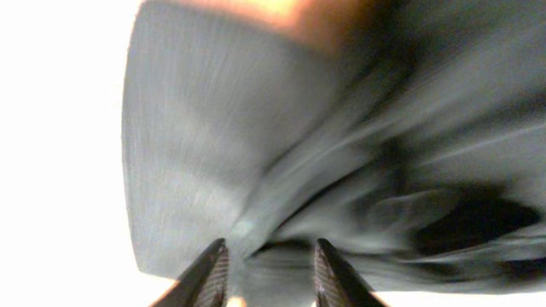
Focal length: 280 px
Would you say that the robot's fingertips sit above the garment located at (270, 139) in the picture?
no
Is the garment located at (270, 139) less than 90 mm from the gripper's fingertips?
yes
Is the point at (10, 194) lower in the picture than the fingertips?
no
